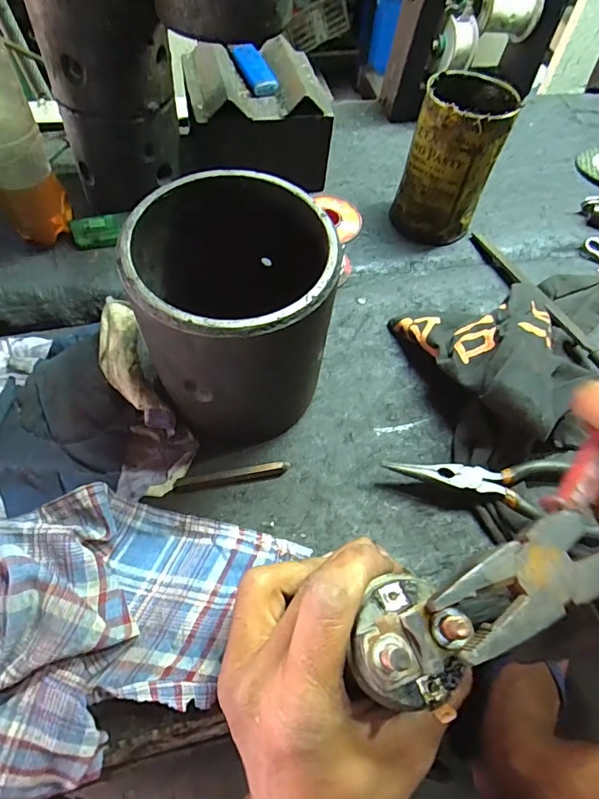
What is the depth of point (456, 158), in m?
0.371
